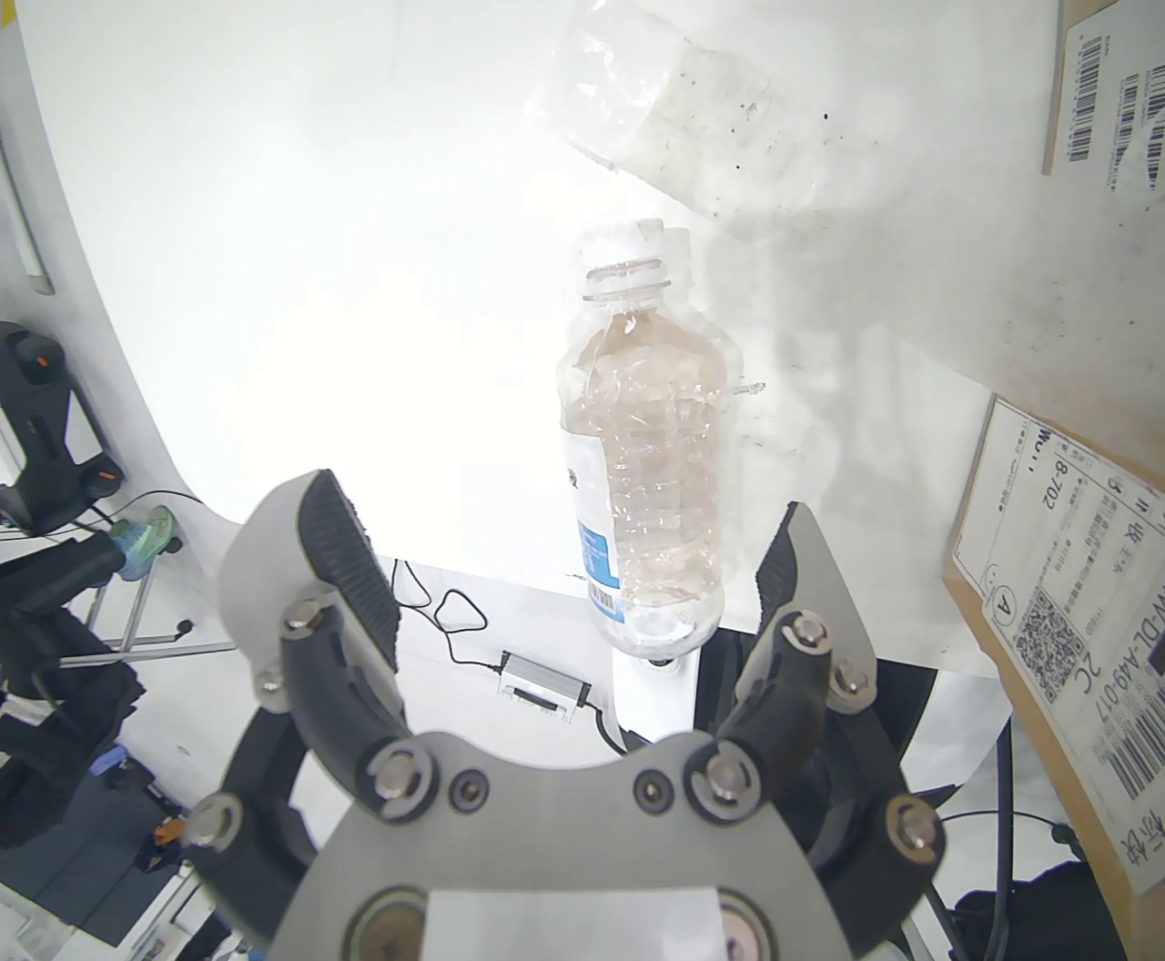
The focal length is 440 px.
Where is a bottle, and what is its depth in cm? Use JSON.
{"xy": [641, 385], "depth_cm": 15.4}
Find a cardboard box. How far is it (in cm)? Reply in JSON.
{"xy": [1029, 575], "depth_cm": 15.0}
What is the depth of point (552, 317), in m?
0.203
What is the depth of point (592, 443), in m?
0.161
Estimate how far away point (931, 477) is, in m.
0.188
